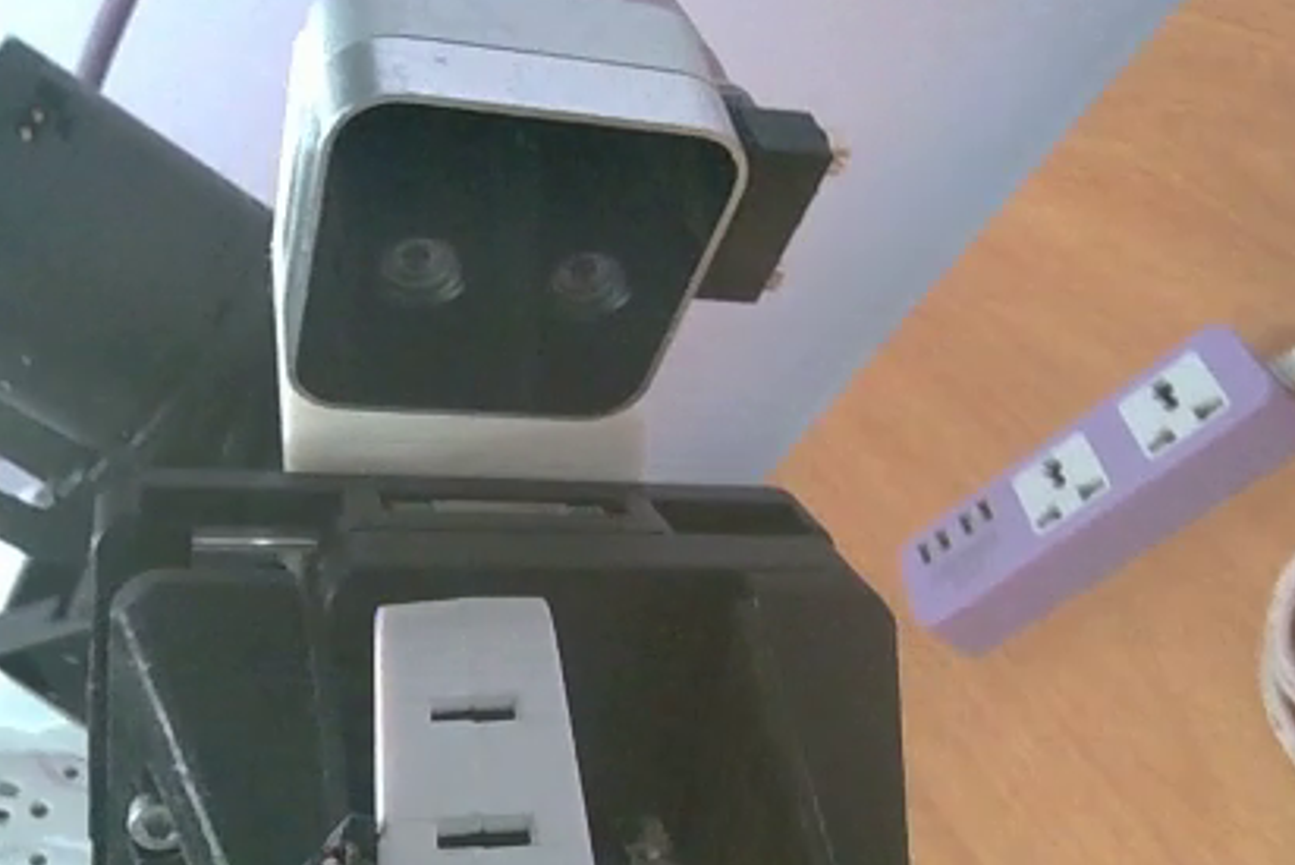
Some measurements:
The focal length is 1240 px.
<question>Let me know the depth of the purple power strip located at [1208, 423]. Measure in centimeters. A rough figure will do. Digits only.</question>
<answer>44</answer>
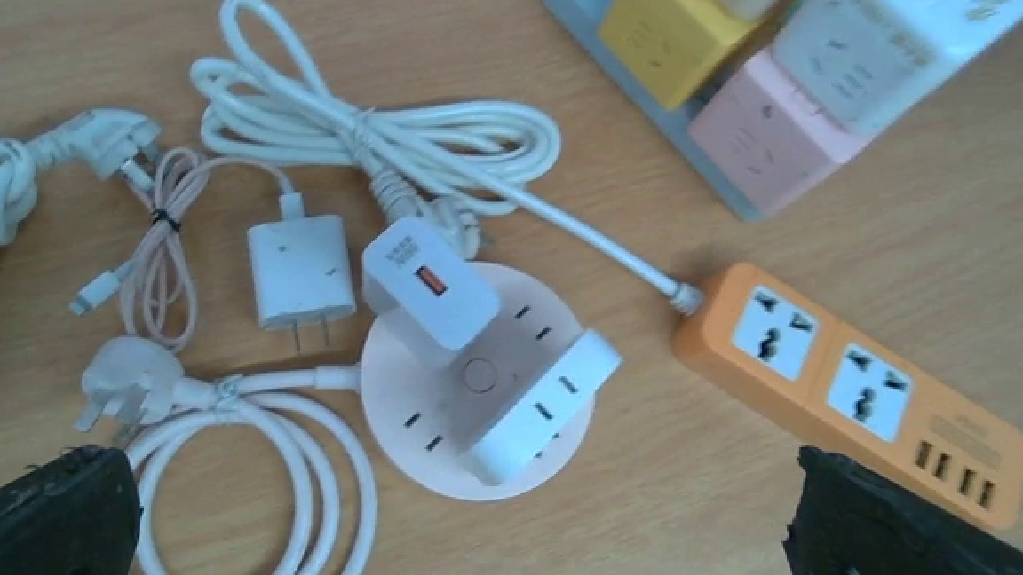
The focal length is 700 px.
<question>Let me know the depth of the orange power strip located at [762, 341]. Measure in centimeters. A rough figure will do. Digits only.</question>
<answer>31</answer>
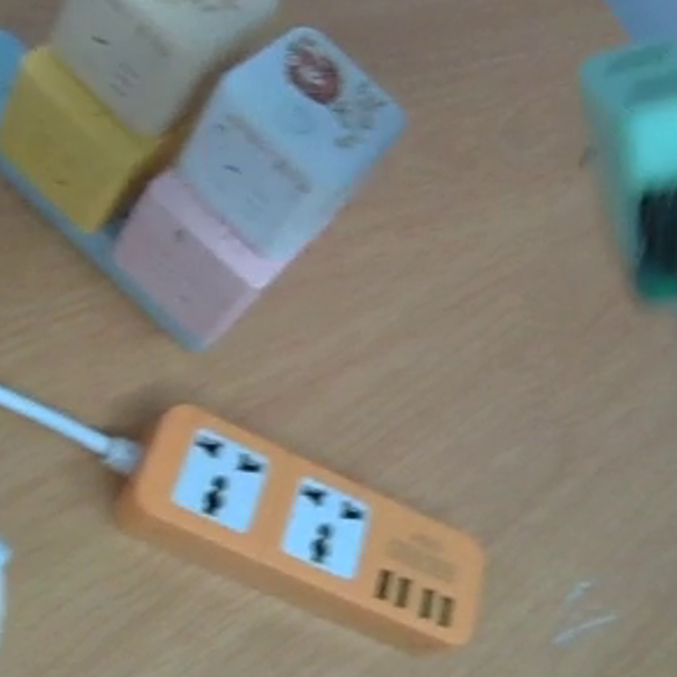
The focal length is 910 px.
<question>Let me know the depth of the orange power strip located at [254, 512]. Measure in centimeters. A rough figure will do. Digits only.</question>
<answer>36</answer>
